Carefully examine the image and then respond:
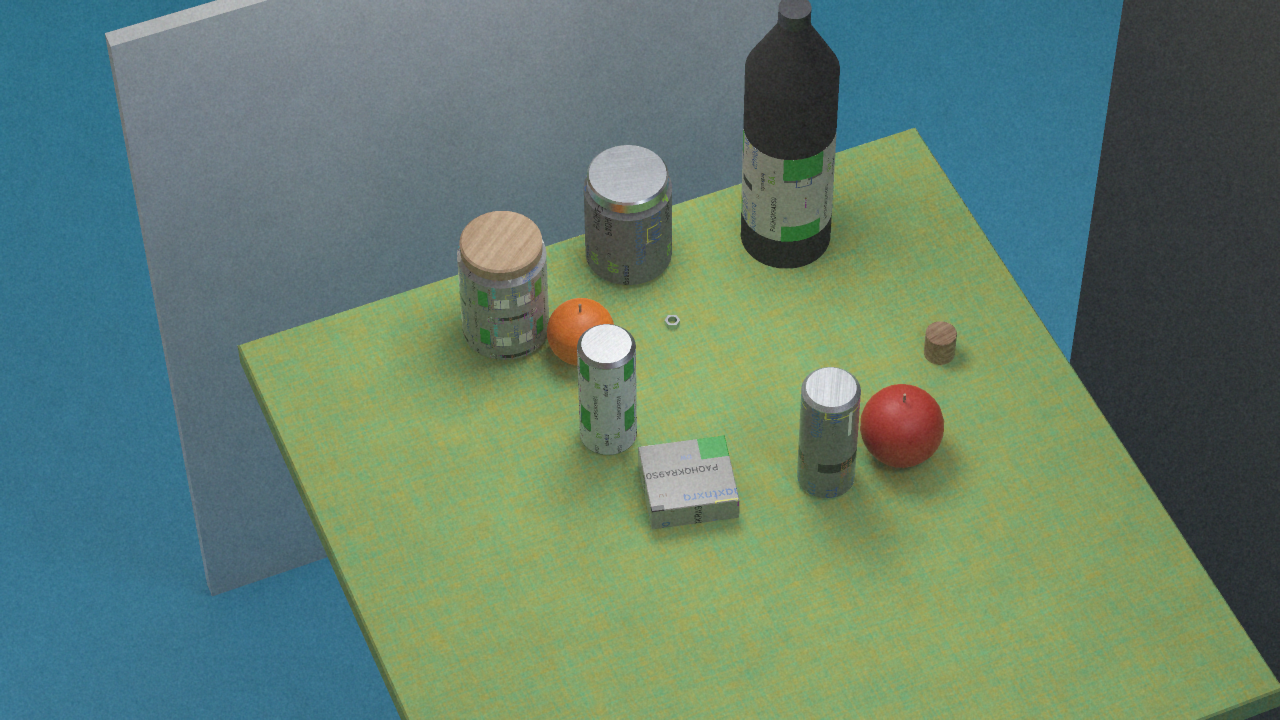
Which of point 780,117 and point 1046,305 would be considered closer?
point 780,117

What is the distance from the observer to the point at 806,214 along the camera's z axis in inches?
124.43

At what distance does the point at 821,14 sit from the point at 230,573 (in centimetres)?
122.7

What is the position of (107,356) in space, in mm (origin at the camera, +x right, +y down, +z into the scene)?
(-680, -4, 4239)

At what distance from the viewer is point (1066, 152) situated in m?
4.452

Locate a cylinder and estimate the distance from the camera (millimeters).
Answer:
(940, 343), 3117 millimeters

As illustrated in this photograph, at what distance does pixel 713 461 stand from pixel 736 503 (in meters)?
0.049

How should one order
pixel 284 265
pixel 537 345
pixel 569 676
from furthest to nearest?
pixel 284 265 > pixel 537 345 > pixel 569 676

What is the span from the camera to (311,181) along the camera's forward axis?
139.13 inches

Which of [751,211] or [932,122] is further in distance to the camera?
[932,122]

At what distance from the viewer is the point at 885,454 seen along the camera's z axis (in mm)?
3025

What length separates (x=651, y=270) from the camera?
10.467 ft

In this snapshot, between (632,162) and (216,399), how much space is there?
78.8cm

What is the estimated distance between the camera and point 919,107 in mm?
4507

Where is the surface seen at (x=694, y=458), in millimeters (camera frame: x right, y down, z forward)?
(50, 90, 3036)

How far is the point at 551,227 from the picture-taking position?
12.304 ft

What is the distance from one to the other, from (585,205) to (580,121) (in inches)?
19.57

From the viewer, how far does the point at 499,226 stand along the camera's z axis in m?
3.081
